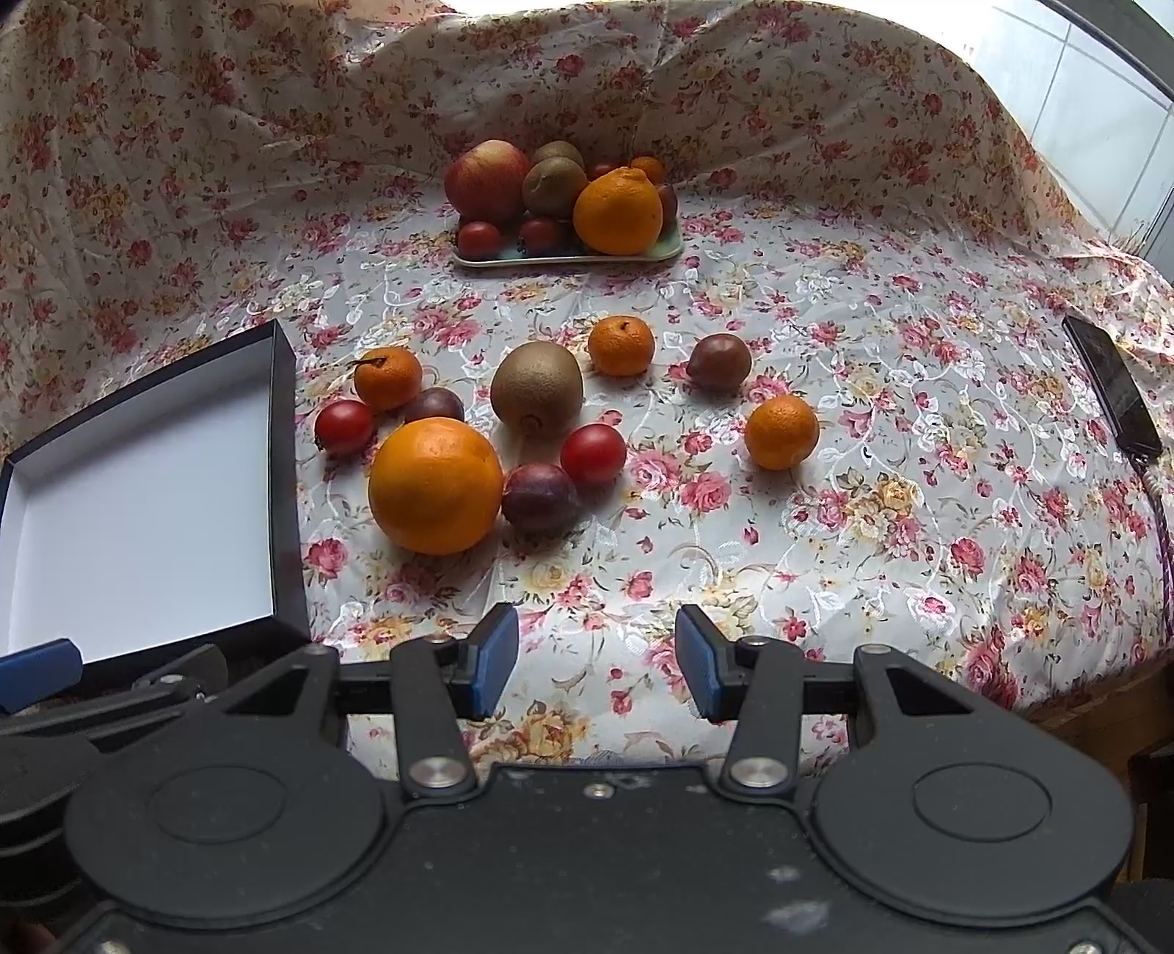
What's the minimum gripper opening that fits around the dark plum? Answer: 1.4 in
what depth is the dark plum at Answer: 12.2 in
